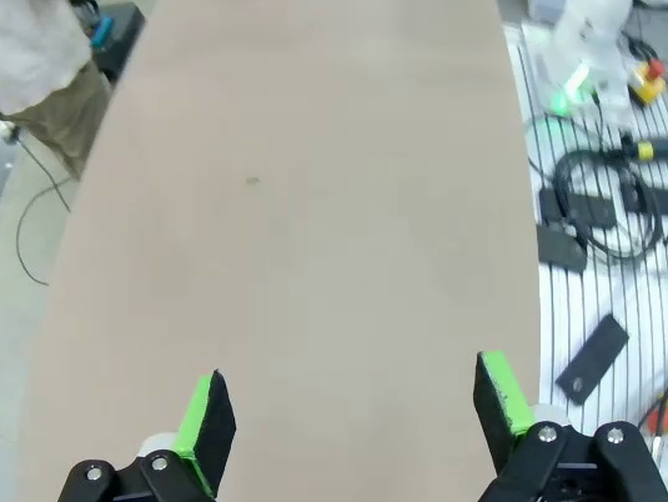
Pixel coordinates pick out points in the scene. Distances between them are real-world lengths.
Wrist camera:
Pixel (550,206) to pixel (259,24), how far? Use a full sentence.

Measured in 3D, the distance from pixel (550,206) to pixel (259,24) is 0.56 m.

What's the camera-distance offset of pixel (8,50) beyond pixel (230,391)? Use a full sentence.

The range offset of pixel (8,50) beyond pixel (230,391) is 0.17 m.

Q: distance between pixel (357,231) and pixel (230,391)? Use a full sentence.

The vector from pixel (357,231) to pixel (230,391) has a length of 0.23 m.

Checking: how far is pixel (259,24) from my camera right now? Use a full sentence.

The distance between the camera and pixel (259,24) comes out to 0.64 m.

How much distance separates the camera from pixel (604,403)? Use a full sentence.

The z-distance from the camera to pixel (604,403) is 0.59 m.

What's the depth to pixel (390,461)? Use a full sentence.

Pixel (390,461) sits 0.43 m from the camera.

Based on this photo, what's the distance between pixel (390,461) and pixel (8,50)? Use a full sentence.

The direct distance between pixel (390,461) and pixel (8,50) works out to 0.92 m.

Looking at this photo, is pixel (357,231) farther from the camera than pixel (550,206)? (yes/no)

no

